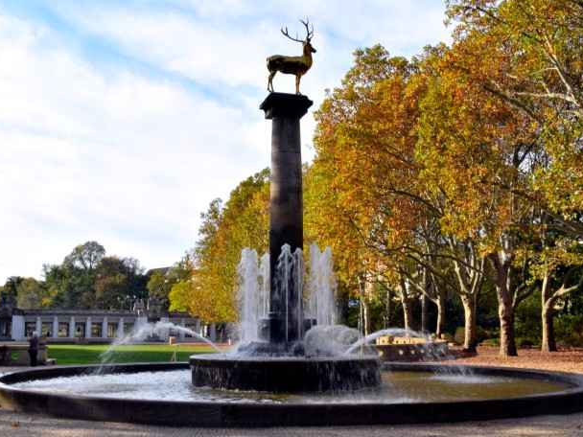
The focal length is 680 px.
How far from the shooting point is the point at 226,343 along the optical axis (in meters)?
73.2

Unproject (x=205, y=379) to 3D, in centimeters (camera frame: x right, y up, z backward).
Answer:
(-192, -359, -1502)

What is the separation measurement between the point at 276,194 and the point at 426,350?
14500 mm

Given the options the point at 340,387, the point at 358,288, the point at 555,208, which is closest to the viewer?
the point at 340,387

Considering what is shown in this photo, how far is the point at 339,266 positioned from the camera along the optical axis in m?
35.8

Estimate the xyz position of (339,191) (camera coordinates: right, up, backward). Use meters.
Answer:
(2.34, 1.33, -33.10)

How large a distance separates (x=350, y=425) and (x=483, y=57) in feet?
65.3

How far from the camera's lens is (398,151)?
32191 mm

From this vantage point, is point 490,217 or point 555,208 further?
point 490,217

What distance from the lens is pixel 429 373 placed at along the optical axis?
68.9ft

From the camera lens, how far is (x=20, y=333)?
77.4 m

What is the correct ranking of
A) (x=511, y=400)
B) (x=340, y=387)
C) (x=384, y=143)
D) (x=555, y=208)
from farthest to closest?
1. (x=384, y=143)
2. (x=555, y=208)
3. (x=340, y=387)
4. (x=511, y=400)

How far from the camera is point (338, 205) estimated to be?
32497 mm

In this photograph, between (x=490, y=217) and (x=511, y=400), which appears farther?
(x=490, y=217)

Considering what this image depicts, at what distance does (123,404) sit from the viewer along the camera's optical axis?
10.5 metres

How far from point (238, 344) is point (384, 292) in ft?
129

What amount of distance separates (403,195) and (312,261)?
10.8 meters

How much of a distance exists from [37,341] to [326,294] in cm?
1342

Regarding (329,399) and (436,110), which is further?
(436,110)

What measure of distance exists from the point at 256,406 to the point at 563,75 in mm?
18535

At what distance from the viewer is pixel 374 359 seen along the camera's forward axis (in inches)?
616

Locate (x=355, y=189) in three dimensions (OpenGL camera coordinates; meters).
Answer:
(2.89, 1.33, -31.00)

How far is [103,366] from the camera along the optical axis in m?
19.2
